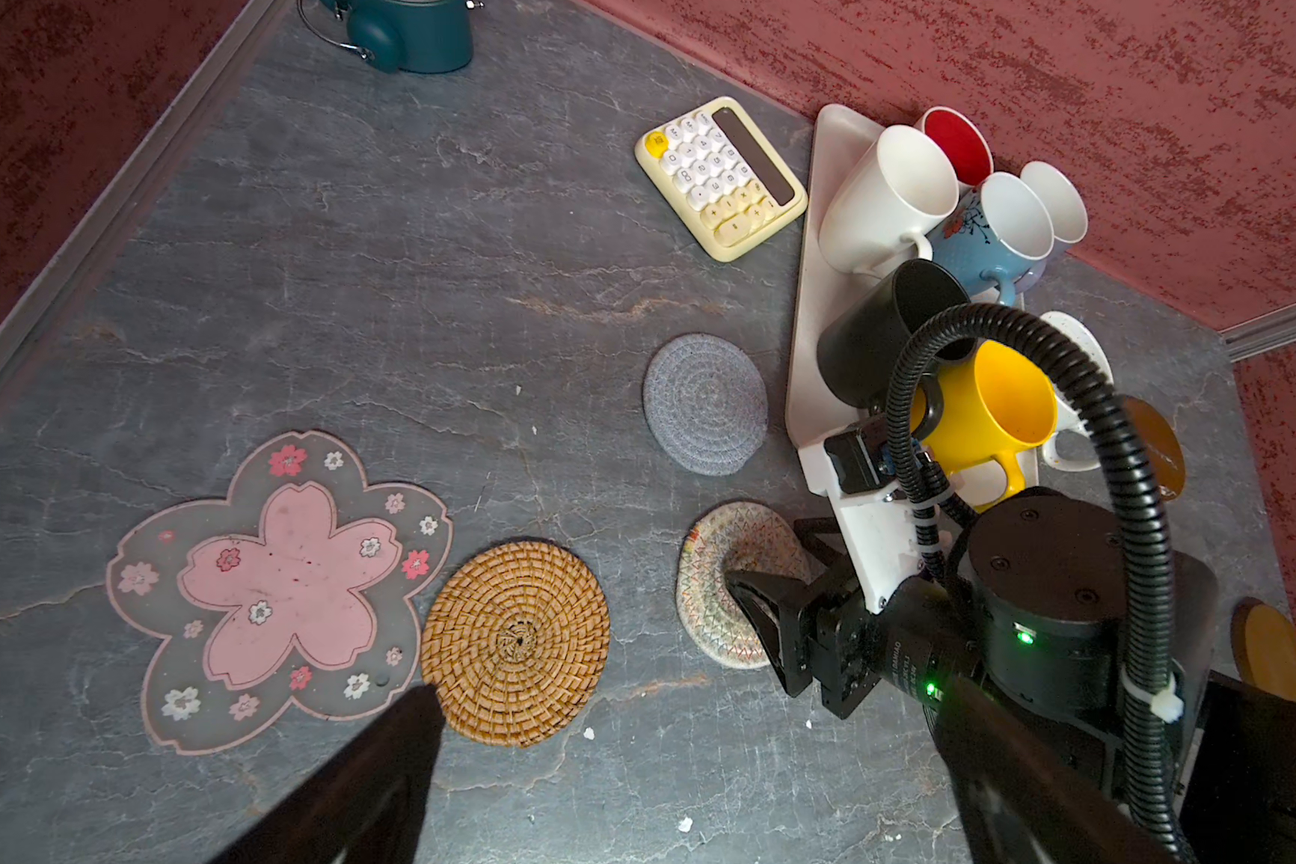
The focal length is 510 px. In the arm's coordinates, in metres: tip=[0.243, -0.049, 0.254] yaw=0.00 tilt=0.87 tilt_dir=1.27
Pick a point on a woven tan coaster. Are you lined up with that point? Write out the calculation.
Woven tan coaster: at (517, 623)
Going straight down, the gripper lands at: (552, 650)
Gap right in the picture ≈ -0.022 m
Gap up in the picture ≈ 0.014 m
Picture right, in the arm's axes = (cos(yaw), sin(yaw)) = (cos(0.00), sin(0.00)) = (1.000, 0.000)
Picture up, in the arm's axes = (-sin(yaw), cos(yaw)) = (0.000, 1.000)
Move = gap right * picture right + gap up * picture up = -0.022 * (1.000, 0.000) + 0.014 * (0.000, 1.000) = (-0.022, 0.014) m
New position = tip + move = (0.243, -0.049) + (-0.022, 0.014) = (0.221, -0.035) m
Length of the move = sqrt((-0.022)^2 + 0.014^2) = 0.026 m
Lined up (within 0.02 m)? 0.026 >= 0.02, so no
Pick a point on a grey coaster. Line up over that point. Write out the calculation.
Grey coaster: at (707, 411)
Going straight down, the gripper lands at: (552, 650)
Gap right in the picture ≈ 0.104 m
Gap up in the picture ≈ 0.157 m
Picture right, in the arm's axes = (cos(yaw), sin(yaw)) = (cos(0.00), sin(0.00)) = (1.000, 0.000)
Picture up, in the arm's axes = (-sin(yaw), cos(yaw)) = (0.000, 1.000)
Move = gap right * picture right + gap up * picture up = 0.104 * (1.000, 0.000) + 0.157 * (0.000, 1.000) = (0.104, 0.157) m
New position = tip + move = (0.243, -0.049) + (0.104, 0.157) = (0.347, 0.108) m
Length of the move = sqrt(0.104^2 + 0.157^2) = 0.188 m
Lined up before moving (within 0.02 m)? 0.188 >= 0.02, so no
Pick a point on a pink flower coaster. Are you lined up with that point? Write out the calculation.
Pink flower coaster: at (273, 580)
Going straight down, the gripper lands at: (552, 650)
Gap right in the picture ≈ -0.151 m
Gap up in the picture ≈ 0.037 m
Picture right, in the arm's axes = (cos(yaw), sin(yaw)) = (cos(0.00), sin(0.00)) = (1.000, 0.000)
Picture up, in the arm's axes = (-sin(yaw), cos(yaw)) = (0.000, 1.000)
Move = gap right * picture right + gap up * picture up = -0.151 * (1.000, 0.000) + 0.037 * (0.000, 1.000) = (-0.151, 0.037) m
New position = tip + move = (0.243, -0.049) + (-0.151, 0.037) = (0.092, -0.012) m
Length of the move = sqrt((-0.151)^2 + 0.037^2) = 0.155 m
Lined up (within 0.02 m)? 0.155 >= 0.02, so no
